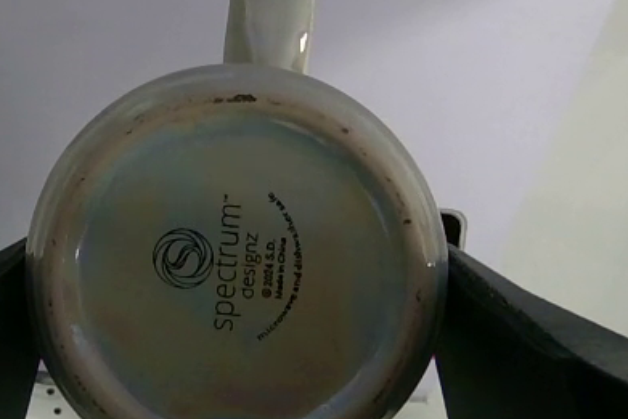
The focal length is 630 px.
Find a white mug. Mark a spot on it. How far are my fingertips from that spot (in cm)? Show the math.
Where the fingertips would meet: at (240, 252), depth: about 14.9 cm
White mug: at (238, 246), depth: about 11.3 cm
Forward = object depth - fingertip depth = 11.3 - 14.9 = -3.6 cm
Right of the fingertips: about 0.1 cm
Down from the fingertips: about -0.5 cm
Straight-line distance = sqrt(forward^2 + right^2 + down^2) = sqrt((-3.6)^2 + 0.1^2 + (-0.5)^2) = 3.6 cm
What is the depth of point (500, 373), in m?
0.101
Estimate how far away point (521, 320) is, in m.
0.095
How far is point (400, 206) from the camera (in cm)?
11.2
